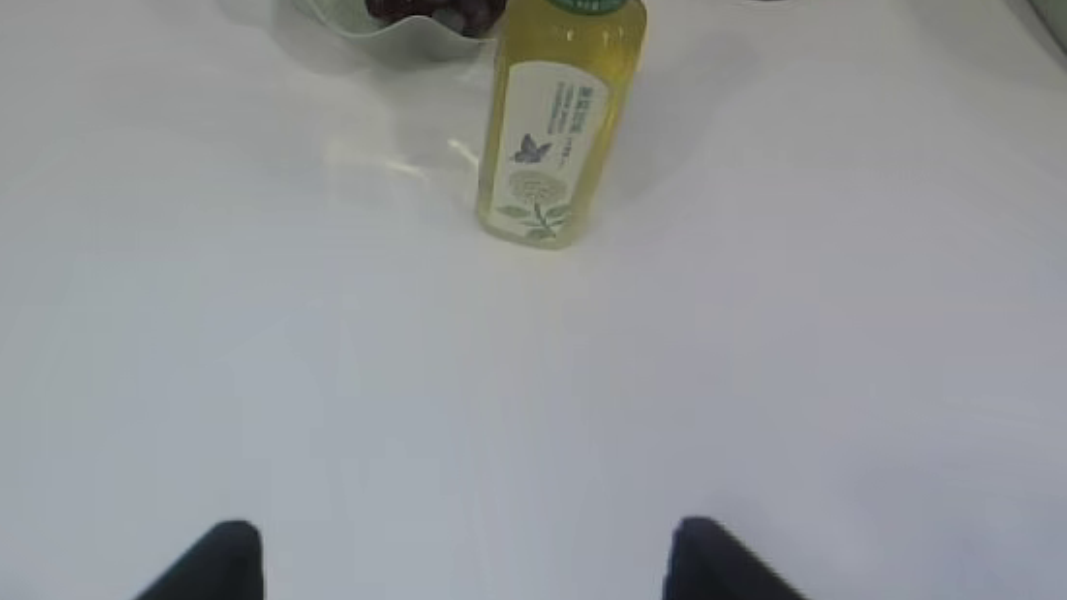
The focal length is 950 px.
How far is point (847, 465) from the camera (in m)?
0.421
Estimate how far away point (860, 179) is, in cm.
50.3
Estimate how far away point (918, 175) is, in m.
0.506
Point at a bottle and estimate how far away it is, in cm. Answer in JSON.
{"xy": [574, 26], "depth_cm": 35.0}
